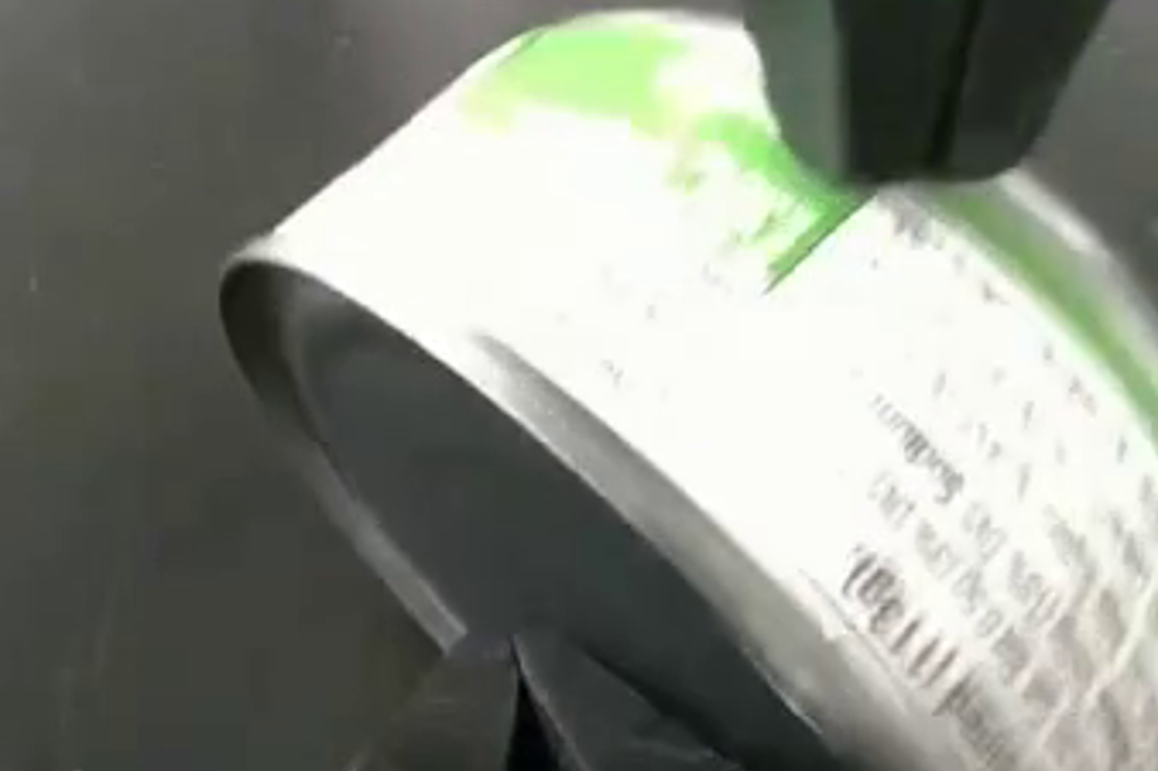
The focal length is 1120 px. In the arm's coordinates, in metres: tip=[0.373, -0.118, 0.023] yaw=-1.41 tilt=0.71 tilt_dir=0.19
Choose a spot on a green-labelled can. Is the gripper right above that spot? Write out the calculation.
Green-labelled can: pixel (820, 519)
Spot straight below the gripper: (508, 731)
Offset right in the image ≈ 0.018 m
Offset up in the image ≈ 0.003 m
Image right, in the arm's axes = (cos(yaw), sin(yaw)) = (cos(-1.41), sin(-1.41)) = (0.160, -0.987)
Image up, in the arm's axes = (-sin(yaw), cos(yaw)) = (0.987, 0.160)
Move = offset right × image right + offset up × image up = 0.018 × (0.160, -0.987) + 0.003 × (0.987, 0.160) = (0.006, -0.017) m
New position = tip + move = (0.373, -0.118) + (0.006, -0.017) = (0.379, -0.135) m
Length of the move = √(0.006² + (-0.017)²) = 0.018 m
Lined up (within 0.02 m)? 0.018 < 0.02, so yes
